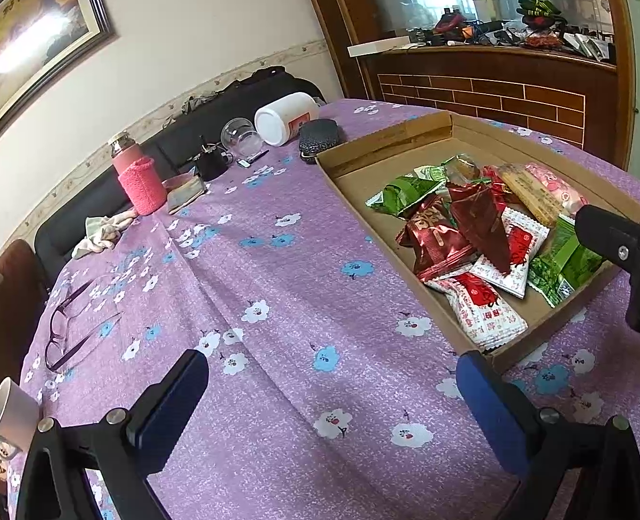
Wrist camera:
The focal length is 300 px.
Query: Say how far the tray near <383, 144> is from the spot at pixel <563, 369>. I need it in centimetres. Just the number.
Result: 32.0
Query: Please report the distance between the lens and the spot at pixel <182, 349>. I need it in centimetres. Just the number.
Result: 22.7
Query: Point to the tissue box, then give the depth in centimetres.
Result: Not visible
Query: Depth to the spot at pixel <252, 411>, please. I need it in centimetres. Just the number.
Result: 16.7
